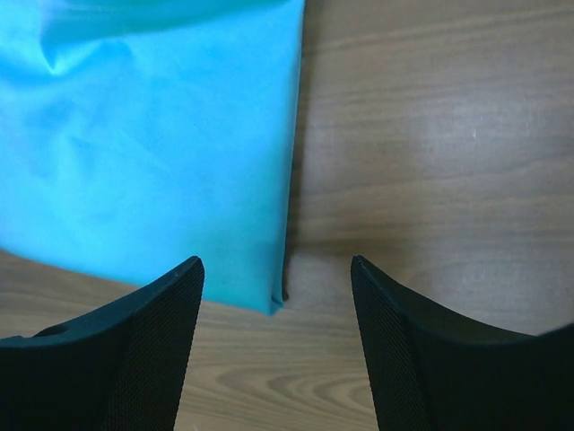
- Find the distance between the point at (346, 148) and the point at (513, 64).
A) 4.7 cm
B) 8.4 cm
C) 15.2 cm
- B
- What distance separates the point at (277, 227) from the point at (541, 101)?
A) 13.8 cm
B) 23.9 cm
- A
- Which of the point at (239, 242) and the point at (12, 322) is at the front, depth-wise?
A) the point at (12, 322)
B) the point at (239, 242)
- B
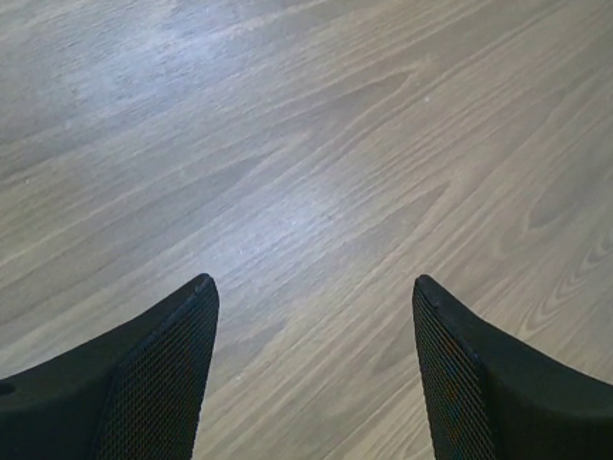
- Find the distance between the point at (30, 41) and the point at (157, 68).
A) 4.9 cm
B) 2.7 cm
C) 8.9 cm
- A
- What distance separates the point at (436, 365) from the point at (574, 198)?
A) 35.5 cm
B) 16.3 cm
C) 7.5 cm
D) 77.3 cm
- A
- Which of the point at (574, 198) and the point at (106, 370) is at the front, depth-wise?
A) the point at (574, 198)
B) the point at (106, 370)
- B
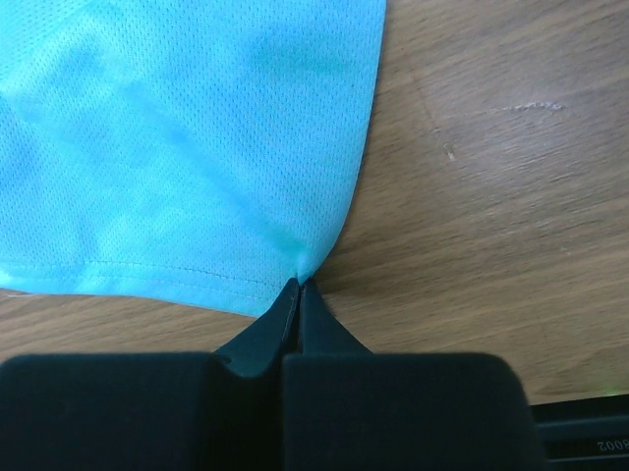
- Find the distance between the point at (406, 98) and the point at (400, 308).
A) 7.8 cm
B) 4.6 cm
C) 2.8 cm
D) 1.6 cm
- A
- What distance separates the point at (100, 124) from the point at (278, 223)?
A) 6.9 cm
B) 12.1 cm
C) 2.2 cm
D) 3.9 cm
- A
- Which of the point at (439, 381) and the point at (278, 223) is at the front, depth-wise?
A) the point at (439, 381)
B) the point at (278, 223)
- A
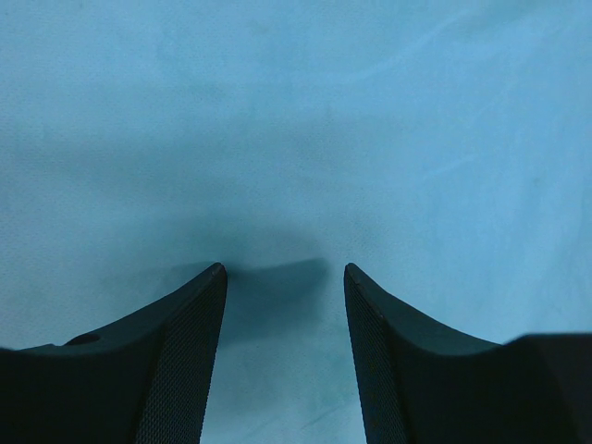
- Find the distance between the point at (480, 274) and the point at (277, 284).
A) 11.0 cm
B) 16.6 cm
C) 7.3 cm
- A
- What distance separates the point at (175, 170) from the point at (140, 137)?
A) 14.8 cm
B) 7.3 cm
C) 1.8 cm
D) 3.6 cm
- C
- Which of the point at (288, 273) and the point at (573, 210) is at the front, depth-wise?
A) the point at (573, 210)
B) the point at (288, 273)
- B
